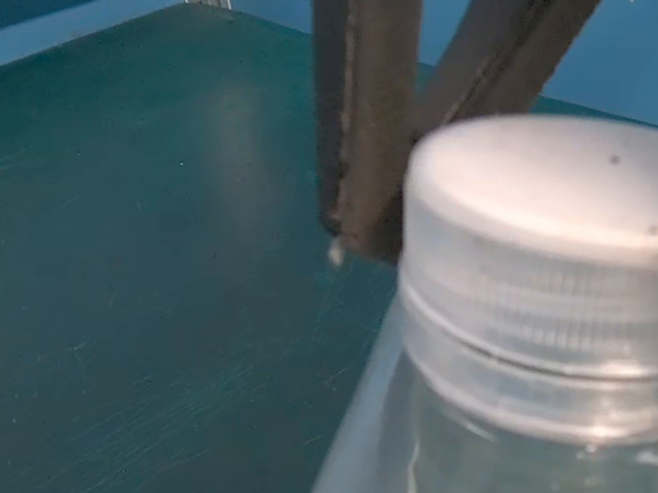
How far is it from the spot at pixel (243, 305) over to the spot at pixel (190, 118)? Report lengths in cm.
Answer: 21.9 cm
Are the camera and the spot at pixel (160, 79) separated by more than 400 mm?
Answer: yes
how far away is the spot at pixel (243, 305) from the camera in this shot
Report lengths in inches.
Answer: 14.9 in
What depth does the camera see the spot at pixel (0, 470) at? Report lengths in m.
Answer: 0.307 m
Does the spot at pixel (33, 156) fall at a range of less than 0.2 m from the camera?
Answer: no
